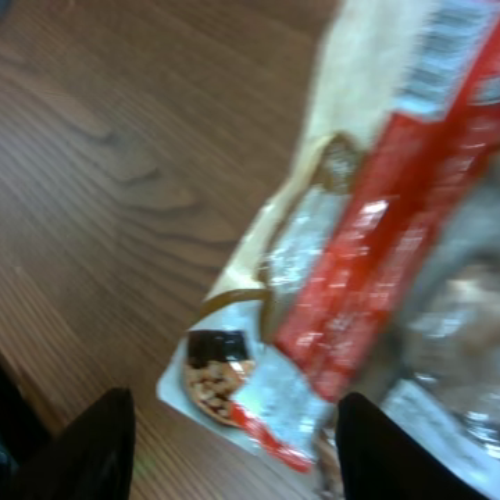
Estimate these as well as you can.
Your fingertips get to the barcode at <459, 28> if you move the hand 6 centimetres to the right, 7 centimetres up and 6 centimetres forward.
